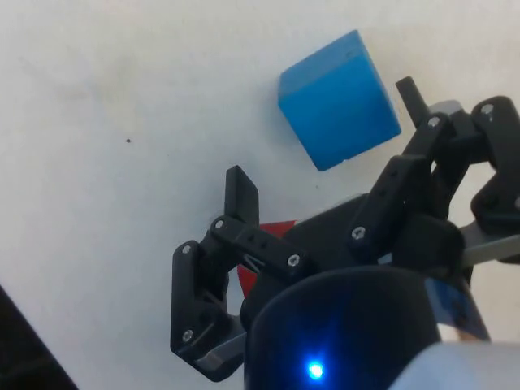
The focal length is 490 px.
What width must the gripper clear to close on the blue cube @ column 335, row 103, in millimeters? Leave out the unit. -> 51
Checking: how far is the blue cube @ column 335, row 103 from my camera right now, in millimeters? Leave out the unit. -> 256
